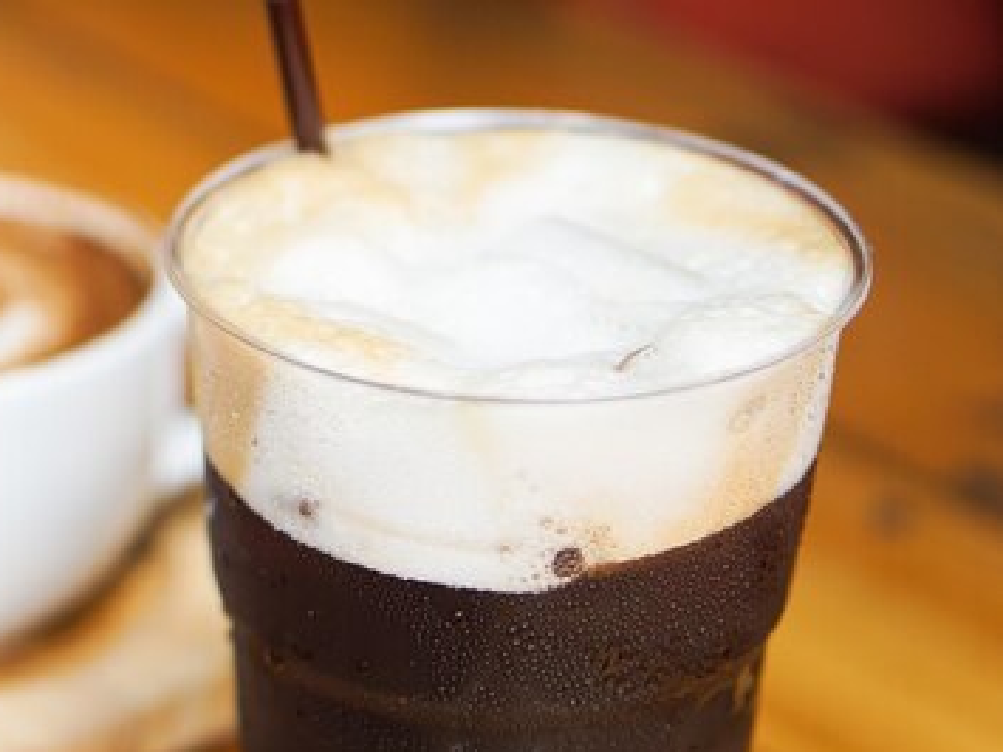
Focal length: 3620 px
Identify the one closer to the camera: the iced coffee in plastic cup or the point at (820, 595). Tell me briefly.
The iced coffee in plastic cup is nearer the lens.
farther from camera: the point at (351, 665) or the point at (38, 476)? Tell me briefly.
That's the point at (38, 476).
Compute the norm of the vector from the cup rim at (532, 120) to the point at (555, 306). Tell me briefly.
Straight line: 0.053m.
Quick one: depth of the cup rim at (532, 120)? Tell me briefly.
Around 0.529m.
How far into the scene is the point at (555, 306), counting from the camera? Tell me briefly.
Close to 0.485m.
